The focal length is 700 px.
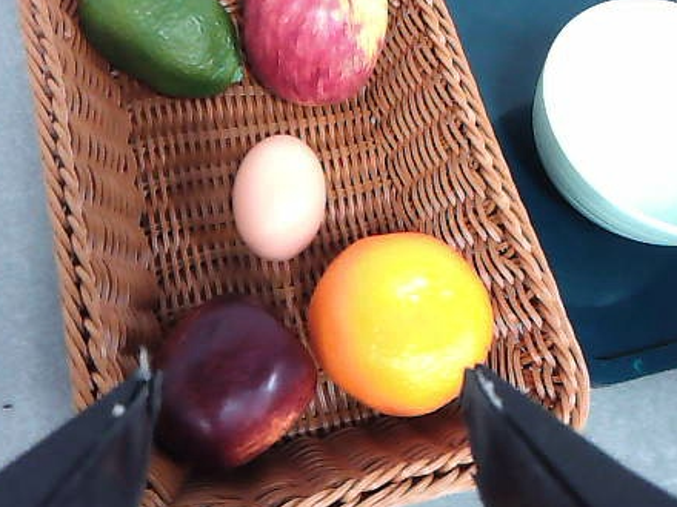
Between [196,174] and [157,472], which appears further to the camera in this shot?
[196,174]

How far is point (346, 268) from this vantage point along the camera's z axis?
0.958 feet

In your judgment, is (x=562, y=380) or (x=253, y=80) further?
(x=253, y=80)

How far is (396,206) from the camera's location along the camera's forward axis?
0.363 meters

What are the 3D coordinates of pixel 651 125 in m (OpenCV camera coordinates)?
(0.181, -0.075, 0.409)

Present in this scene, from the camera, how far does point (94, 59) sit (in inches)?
13.33

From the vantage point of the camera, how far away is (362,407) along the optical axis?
1.067 ft

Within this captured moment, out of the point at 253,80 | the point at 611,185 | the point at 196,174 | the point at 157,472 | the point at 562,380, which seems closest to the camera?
the point at 157,472

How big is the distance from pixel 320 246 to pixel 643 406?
0.182 metres

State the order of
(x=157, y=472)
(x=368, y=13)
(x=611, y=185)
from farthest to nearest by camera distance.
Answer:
(x=611, y=185) → (x=368, y=13) → (x=157, y=472)

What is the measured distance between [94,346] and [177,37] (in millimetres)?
147

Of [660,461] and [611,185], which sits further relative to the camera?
[611,185]

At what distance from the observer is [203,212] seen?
343mm

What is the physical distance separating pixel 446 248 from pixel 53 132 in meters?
0.172

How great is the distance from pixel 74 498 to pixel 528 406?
0.067 metres

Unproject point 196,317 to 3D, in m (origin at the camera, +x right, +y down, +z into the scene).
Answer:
(-0.056, 0.025, 0.274)

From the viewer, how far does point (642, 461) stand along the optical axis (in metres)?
0.354

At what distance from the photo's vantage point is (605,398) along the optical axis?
0.362 m

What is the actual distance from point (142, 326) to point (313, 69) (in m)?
0.141

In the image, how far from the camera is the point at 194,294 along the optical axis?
0.331m

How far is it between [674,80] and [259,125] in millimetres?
239

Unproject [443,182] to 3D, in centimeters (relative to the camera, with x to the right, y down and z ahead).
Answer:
(5.1, -3.5, 33.9)

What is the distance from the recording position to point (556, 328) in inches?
11.71
